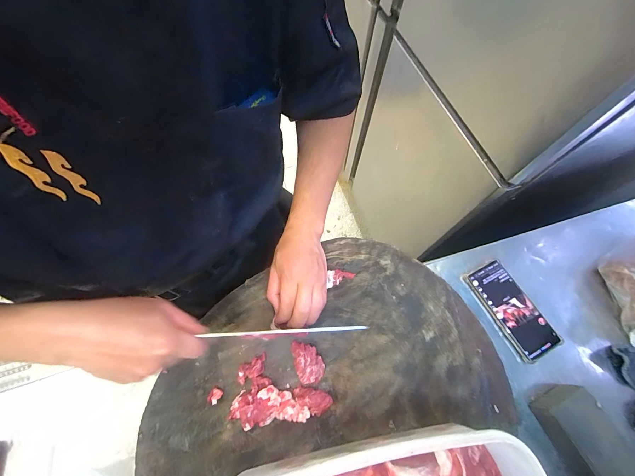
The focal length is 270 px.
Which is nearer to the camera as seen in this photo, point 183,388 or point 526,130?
point 183,388

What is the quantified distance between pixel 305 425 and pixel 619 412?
0.51 meters

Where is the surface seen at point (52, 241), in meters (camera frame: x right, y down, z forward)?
(-0.199, 0.003, 0.203)

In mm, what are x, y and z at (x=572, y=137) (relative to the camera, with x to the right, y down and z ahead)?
(378, -150, 401)

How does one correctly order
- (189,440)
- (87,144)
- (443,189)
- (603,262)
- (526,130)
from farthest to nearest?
(443,189) → (603,262) → (526,130) → (189,440) → (87,144)

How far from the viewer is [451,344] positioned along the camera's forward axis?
37.4 centimetres

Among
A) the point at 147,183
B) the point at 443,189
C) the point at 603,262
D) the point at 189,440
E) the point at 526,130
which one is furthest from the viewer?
the point at 443,189

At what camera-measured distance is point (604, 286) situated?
0.50 metres

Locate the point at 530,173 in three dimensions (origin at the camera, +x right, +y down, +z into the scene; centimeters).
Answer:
(37.0, -11.3, 47.0)

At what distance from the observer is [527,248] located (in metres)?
0.54

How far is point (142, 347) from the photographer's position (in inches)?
9.90

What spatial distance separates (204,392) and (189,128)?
315 mm

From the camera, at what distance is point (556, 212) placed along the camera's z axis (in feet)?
2.73

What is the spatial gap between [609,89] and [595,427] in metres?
0.46

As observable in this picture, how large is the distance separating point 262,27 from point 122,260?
0.781ft

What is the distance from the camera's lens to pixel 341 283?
0.41 m

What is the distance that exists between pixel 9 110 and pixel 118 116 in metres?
0.05

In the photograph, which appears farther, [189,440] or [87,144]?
[189,440]

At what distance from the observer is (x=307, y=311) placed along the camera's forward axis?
338mm

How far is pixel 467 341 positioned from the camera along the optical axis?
0.38m

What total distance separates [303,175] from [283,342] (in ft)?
0.77

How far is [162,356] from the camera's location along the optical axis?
0.26 metres
